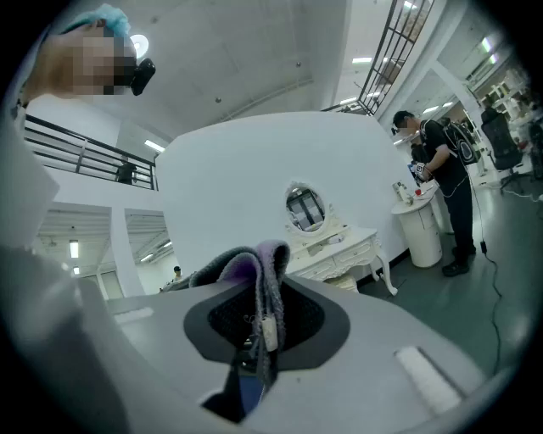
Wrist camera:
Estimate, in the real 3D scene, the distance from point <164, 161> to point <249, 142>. About 212.2 centimetres.
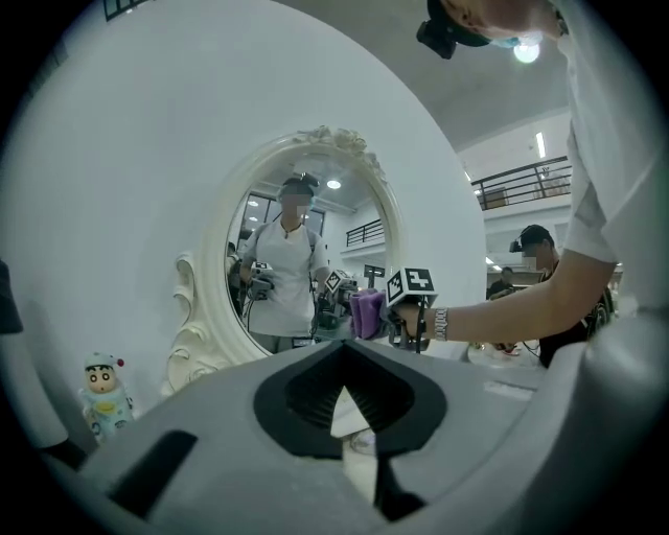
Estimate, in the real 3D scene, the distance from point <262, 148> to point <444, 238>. About 81.5 centimetres.
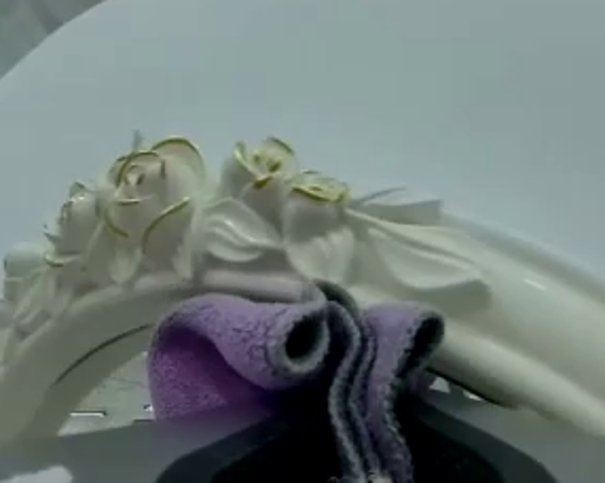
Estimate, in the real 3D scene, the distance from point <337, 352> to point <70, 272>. About 14.4 centimetres.
